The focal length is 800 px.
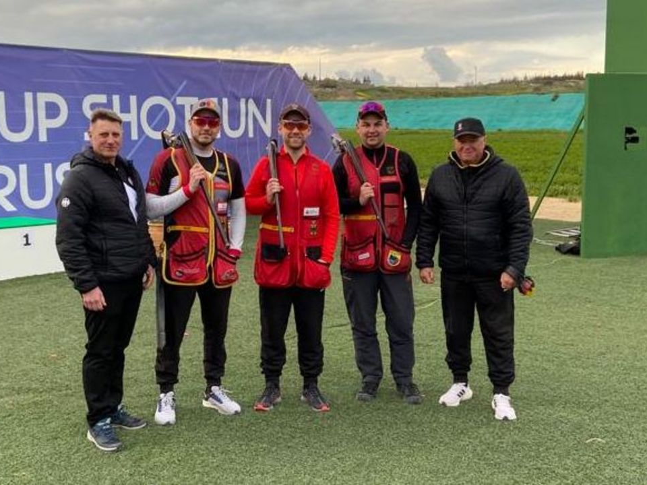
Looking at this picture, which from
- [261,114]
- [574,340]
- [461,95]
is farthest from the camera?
[461,95]

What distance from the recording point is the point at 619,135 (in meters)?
9.38

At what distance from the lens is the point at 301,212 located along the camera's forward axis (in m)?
4.11

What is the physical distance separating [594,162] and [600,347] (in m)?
4.32

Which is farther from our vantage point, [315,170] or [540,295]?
[540,295]

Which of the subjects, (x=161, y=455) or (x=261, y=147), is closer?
(x=161, y=455)

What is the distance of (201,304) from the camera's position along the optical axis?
4136mm

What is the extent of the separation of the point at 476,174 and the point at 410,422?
132cm

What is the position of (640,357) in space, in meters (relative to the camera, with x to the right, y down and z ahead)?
(2.09, 0.76, 5.26)

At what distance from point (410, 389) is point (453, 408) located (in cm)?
28

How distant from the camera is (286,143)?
4134mm

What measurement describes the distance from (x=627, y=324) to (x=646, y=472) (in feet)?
9.51

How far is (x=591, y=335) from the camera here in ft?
19.2

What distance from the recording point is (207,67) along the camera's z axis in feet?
38.6

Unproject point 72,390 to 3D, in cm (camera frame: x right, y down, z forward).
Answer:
(-144, 85, 461)

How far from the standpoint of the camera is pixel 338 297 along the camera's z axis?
7.17 m

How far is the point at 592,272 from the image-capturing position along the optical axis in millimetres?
8371

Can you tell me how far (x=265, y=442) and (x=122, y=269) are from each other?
106 cm

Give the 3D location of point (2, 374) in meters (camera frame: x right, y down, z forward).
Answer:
(-1.95, 0.80, 4.86)

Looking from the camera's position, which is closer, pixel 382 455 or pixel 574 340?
pixel 382 455

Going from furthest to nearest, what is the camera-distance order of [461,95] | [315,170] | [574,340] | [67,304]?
[461,95]
[67,304]
[574,340]
[315,170]

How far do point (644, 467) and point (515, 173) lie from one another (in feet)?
4.99

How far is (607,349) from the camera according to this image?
545 cm
